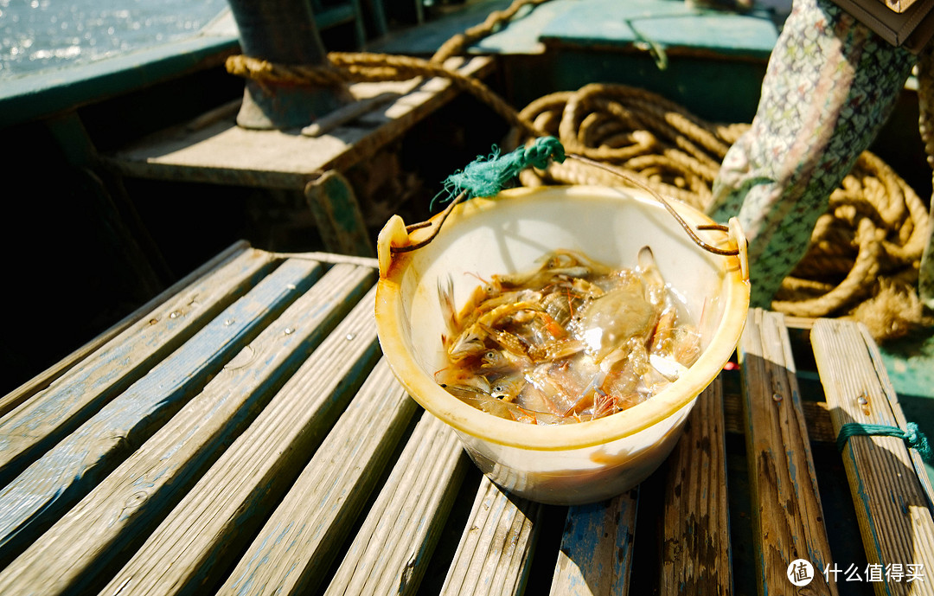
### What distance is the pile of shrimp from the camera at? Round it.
0.51 metres

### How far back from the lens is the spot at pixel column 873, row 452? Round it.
0.45 metres

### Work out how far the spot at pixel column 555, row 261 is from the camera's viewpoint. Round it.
0.56 metres

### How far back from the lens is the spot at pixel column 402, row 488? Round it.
0.45 metres

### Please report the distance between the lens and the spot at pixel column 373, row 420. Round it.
0.50 metres

